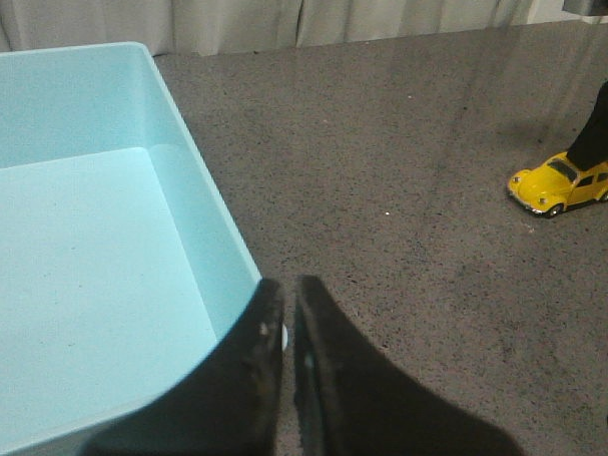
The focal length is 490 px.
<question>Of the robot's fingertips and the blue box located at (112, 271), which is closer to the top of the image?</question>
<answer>The blue box located at (112, 271).</answer>
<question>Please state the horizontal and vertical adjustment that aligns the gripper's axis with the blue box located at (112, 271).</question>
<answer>Left 12.2 centimetres, down 10.3 centimetres.</answer>
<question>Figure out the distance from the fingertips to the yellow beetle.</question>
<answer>39.9 centimetres.</answer>
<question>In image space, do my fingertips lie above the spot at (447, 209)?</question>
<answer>No.</answer>
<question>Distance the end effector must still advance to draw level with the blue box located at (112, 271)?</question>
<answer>21.9 centimetres.</answer>
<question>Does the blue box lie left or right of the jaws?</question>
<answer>Left.</answer>
